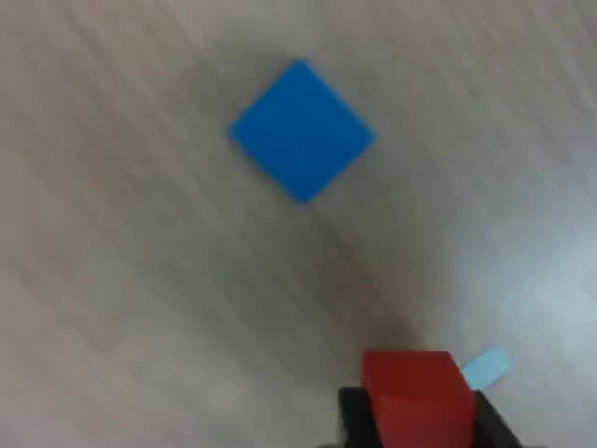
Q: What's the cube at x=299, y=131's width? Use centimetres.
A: 2.7
